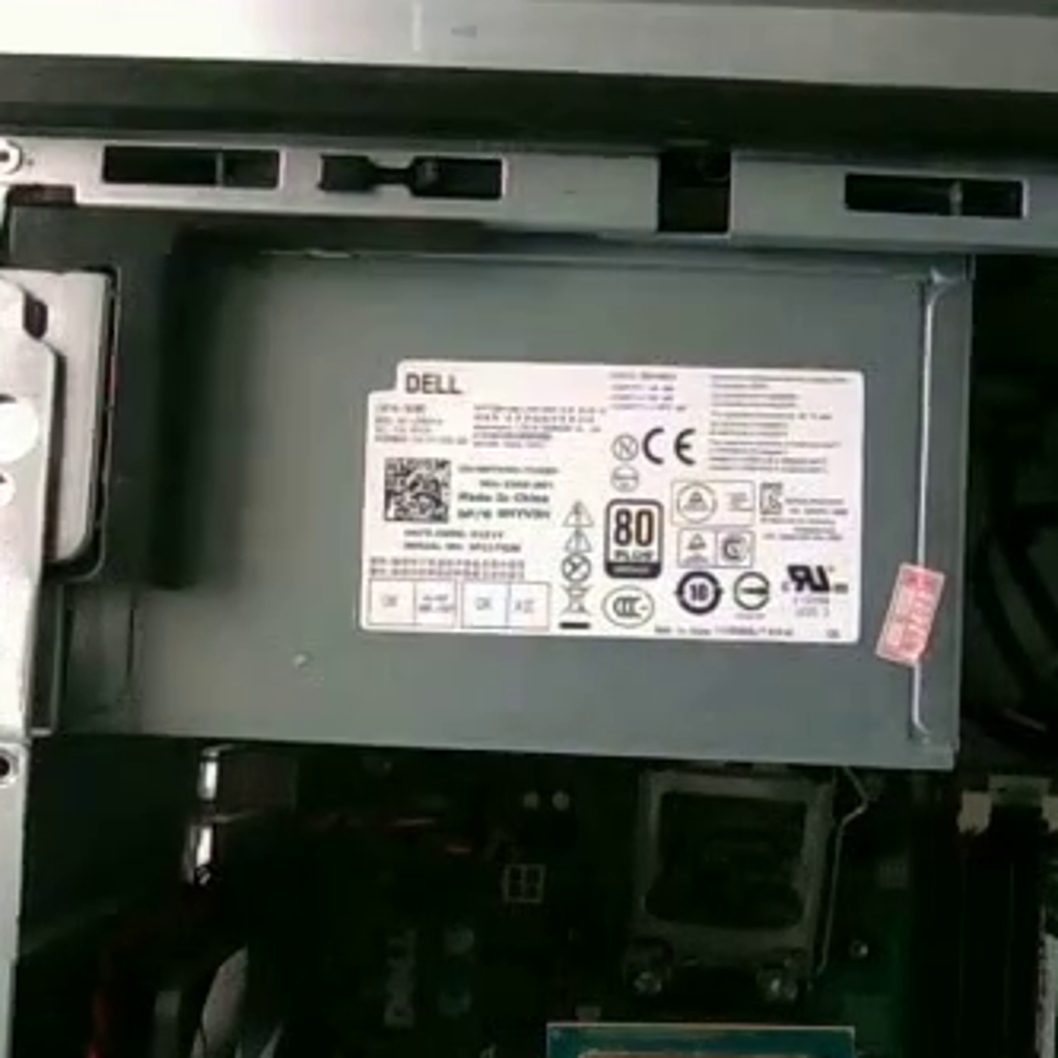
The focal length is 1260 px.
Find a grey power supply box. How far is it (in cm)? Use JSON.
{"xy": [535, 500], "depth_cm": 19.6}
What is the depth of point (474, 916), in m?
0.332
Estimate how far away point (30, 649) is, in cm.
18.1
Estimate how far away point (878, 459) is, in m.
0.196
